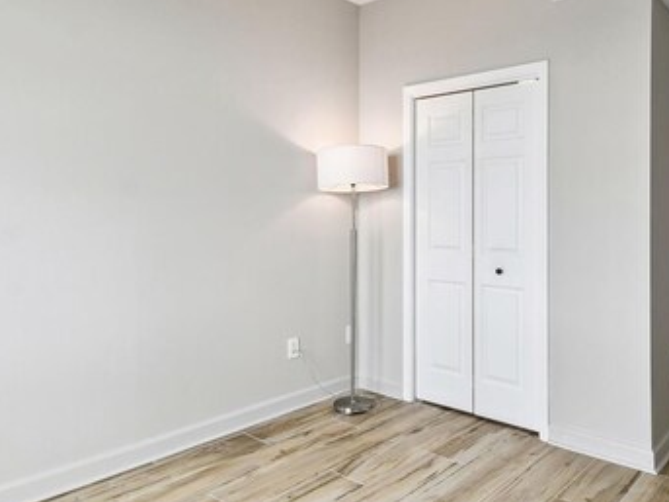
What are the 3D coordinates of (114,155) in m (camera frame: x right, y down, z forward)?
(-1.03, -0.47, 2.84)

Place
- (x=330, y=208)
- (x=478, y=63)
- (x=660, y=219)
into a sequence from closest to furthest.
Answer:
(x=660, y=219), (x=478, y=63), (x=330, y=208)

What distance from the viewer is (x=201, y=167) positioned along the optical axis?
3159mm

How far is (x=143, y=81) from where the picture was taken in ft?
9.55

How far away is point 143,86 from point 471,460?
251 cm

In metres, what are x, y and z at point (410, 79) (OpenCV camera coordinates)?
(0.51, -1.14, 3.60)

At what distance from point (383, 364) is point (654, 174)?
2169mm

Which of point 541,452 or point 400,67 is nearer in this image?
point 541,452

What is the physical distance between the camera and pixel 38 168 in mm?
2635

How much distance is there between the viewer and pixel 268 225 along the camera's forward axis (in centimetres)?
348

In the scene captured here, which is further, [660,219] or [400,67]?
[400,67]

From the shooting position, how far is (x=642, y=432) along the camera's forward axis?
268cm

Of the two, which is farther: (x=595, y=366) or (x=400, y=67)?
(x=400, y=67)

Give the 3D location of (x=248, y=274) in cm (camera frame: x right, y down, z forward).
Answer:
(-48, 12, 340)

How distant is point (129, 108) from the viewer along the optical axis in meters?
2.88

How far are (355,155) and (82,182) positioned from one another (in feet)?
4.71

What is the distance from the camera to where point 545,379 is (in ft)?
10.0

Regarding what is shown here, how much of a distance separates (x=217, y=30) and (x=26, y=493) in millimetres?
2368

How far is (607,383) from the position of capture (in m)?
2.79

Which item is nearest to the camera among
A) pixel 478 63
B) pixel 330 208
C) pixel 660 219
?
pixel 660 219

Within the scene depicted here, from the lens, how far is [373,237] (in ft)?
12.9

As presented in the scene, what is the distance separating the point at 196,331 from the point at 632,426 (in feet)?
7.56

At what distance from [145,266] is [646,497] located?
102 inches
